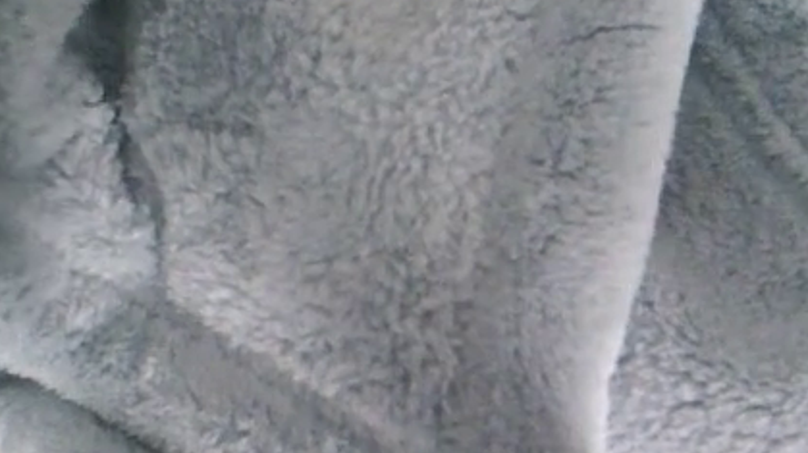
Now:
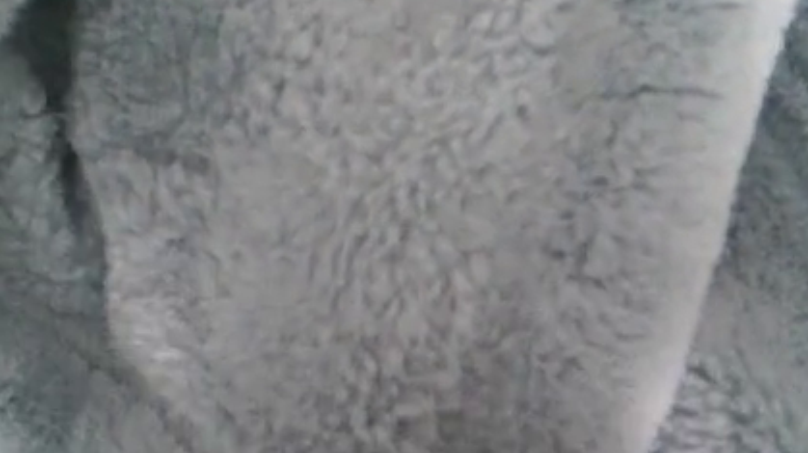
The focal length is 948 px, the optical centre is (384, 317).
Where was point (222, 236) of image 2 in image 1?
[266, 184]
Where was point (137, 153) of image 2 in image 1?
[190, 125]
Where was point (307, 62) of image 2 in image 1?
[339, 37]
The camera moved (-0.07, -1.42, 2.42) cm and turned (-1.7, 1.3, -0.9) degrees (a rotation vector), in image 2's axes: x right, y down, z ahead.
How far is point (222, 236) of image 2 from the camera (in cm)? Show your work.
Match in image 1: (266, 184)
Lens distortion: small
With the camera's turn undone = (266, 184) rotated by (1.7, -1.3, 0.9) degrees = (246, 153)
Disparity in y = 153 - 236 = -83 px
Pixels from centre = 153 - 317 = -164 px
Depth = (focal length · move down - pixels from centre · move ahead) / disparity = (948 · (-1.42) - (-164) · 2.42) / (-83) = (-1346.16 - (-396.88)) / (-83) = -949.28 / (-83) = 11.4 cm
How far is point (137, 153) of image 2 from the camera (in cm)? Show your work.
Match in image 1: (190, 125)
Lens distortion: small
With the camera's turn undone = (190, 125) rotated by (1.7, -1.3, 0.9) degrees = (169, 91)
Disparity in y = 91 - 153 = -62 px
Pixels from centre = 91 - 317 = -226 px
Depth = (focal length · move down - pixels from centre · move ahead) / disparity = (948 · (-1.42) - (-226) · 2.42) / (-62) = (-1346.16 - (-546.92)) / (-62) = -799.24 / (-62) = 12.9 cm
